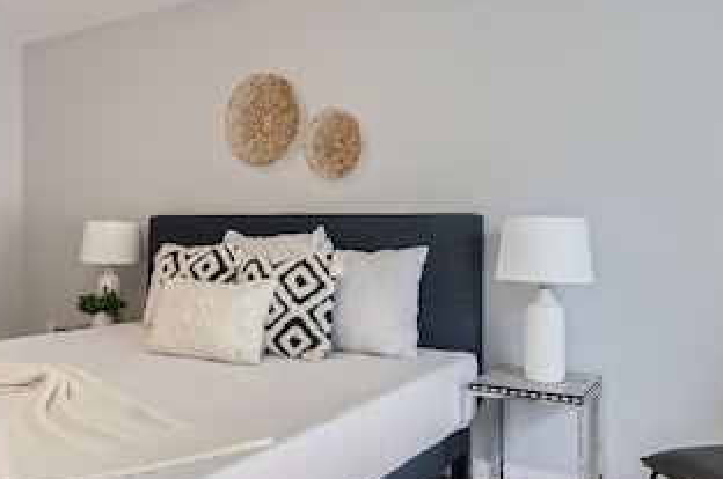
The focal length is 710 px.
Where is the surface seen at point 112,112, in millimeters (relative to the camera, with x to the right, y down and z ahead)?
(-1687, -862, 4609)

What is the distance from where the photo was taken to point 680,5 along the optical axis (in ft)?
9.47

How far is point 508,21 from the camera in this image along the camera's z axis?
3249mm

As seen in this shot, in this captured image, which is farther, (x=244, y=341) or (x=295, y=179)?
(x=295, y=179)

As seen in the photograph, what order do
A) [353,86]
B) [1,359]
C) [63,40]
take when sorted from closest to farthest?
1. [1,359]
2. [353,86]
3. [63,40]

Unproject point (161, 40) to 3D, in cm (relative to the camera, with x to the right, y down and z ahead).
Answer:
(-129, -127, 436)

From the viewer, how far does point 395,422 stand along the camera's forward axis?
246 centimetres

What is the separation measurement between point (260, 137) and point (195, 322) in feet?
4.35

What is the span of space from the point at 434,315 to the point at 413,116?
98cm

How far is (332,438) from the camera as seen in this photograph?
6.87 feet

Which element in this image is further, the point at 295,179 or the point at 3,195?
the point at 3,195

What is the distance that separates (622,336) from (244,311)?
1.57 meters

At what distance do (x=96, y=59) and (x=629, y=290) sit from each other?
12.0ft

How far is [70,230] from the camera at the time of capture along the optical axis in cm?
490

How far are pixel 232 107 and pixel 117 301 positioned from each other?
4.58ft

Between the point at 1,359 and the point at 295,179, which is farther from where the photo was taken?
the point at 295,179

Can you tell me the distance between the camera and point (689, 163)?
288 cm

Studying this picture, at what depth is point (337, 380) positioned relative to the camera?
261cm

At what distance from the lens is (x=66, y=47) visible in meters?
4.84

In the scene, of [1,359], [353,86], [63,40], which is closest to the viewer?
[1,359]

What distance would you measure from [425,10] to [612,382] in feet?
6.25

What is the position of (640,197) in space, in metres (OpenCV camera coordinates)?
(1.13, -0.18, 2.98)

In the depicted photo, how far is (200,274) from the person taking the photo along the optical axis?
3378mm
